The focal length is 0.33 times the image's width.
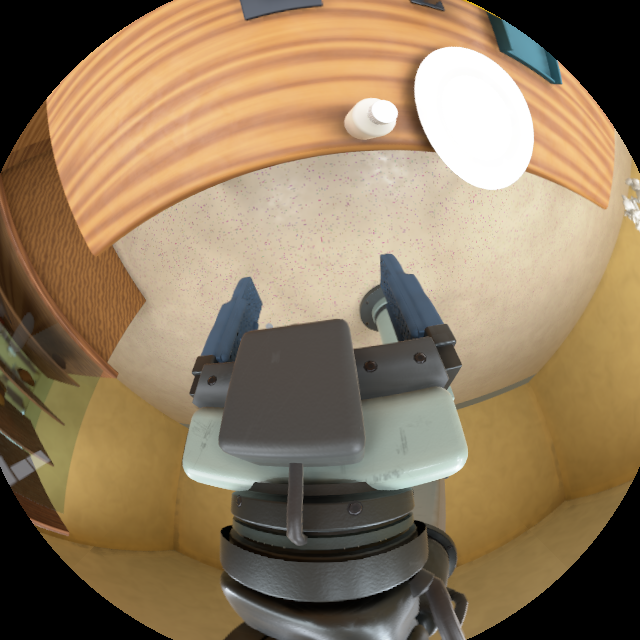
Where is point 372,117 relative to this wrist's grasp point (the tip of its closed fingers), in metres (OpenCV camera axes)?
(0.052, -0.163, -0.023)

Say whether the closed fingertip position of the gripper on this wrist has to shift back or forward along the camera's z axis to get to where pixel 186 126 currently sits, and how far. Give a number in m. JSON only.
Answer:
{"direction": "forward", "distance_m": 0.019}

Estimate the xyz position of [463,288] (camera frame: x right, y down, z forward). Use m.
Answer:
(1.166, -0.256, 1.440)

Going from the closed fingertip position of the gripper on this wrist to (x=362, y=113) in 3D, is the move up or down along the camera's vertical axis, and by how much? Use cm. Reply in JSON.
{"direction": "up", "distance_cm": 18.1}

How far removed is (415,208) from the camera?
103.4 centimetres

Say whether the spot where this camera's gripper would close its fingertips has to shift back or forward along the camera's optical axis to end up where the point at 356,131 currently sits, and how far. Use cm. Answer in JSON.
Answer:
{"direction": "forward", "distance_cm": 2.1}

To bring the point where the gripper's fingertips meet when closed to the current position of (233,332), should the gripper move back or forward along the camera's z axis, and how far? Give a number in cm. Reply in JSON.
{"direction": "back", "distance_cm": 4.5}

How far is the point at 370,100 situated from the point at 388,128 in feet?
0.125

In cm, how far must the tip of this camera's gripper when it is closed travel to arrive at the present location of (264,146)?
23.7

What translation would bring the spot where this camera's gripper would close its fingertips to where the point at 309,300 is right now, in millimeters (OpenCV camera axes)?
(-73, -109, 1355)

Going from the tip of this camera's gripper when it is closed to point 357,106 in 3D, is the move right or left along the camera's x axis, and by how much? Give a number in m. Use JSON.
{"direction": "right", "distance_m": 0.042}

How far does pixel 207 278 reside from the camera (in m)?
1.336

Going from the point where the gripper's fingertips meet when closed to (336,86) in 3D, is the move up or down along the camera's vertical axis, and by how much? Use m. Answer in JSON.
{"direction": "up", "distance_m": 0.283}

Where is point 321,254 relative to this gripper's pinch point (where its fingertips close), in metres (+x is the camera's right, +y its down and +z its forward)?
(0.012, -0.371, 1.103)

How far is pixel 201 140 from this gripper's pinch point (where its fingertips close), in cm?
29.5

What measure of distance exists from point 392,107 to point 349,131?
0.323ft

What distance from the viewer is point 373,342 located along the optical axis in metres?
1.863

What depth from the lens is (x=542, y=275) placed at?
1.281 meters

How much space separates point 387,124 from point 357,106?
1.49 inches

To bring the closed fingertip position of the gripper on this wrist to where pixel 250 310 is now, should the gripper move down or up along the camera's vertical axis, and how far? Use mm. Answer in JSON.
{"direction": "down", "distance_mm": 23}
